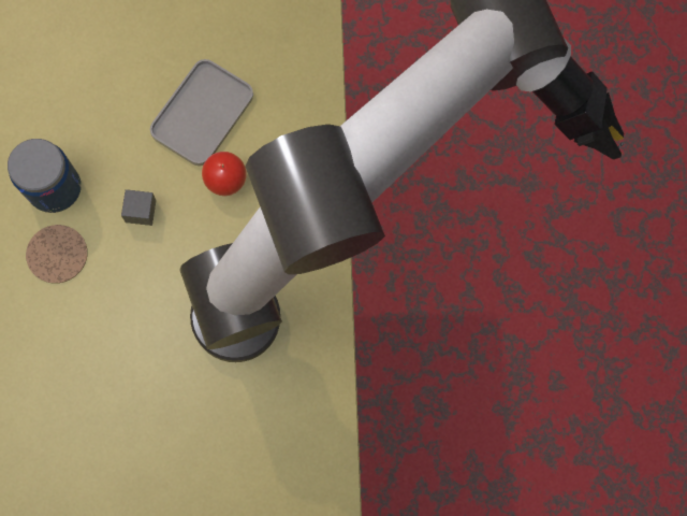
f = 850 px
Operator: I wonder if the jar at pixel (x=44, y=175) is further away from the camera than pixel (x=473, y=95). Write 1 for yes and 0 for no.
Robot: 1
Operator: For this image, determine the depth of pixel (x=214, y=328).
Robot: 103 cm
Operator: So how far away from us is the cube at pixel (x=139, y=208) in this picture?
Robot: 125 cm
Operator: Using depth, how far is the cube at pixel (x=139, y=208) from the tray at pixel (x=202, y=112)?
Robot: 19 cm
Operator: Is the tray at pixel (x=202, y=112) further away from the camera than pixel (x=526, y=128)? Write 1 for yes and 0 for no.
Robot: 0
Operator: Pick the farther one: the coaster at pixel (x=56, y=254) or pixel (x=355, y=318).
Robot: pixel (x=355, y=318)
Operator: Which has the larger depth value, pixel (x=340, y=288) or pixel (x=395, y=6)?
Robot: pixel (x=395, y=6)
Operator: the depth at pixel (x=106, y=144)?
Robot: 131 cm
